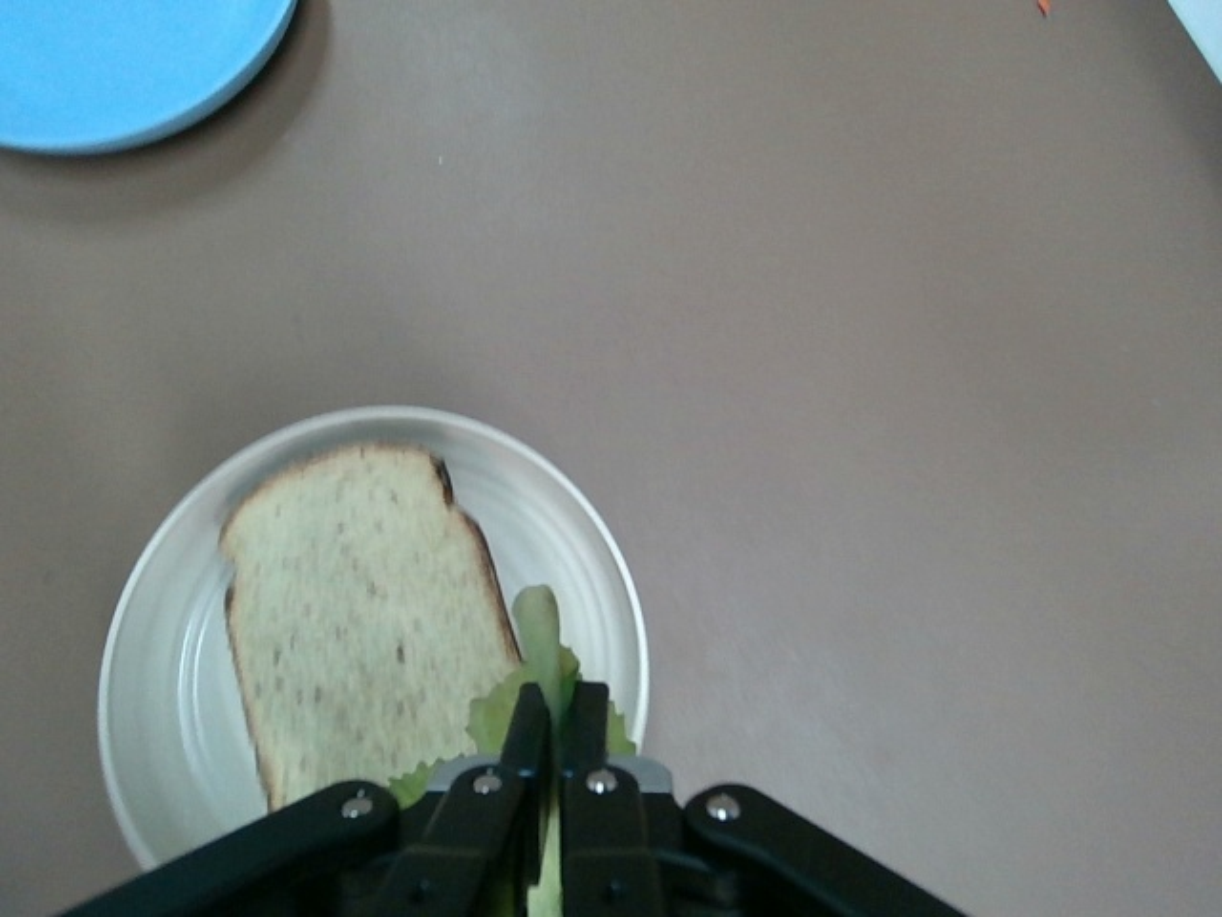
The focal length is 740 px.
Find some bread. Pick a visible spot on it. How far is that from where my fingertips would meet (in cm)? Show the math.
Where the fingertips would meet: at (567, 730), depth ~ 16.4 cm
Bread: at (367, 619), depth ~ 28.0 cm
Ahead = object depth - fingertip depth = 28.0 - 16.4 = 11.6 cm
Right of the fingertips ~ -8.3 cm
Down from the fingertips ~ 0.0 cm
Distance = sqrt(ahead**2 + right**2 + down**2) = sqrt(11.6**2 + (-8.3)**2 + 0.0**2) = 14.3 cm
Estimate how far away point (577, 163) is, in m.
0.345
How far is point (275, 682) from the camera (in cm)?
27.5
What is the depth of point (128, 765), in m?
0.264
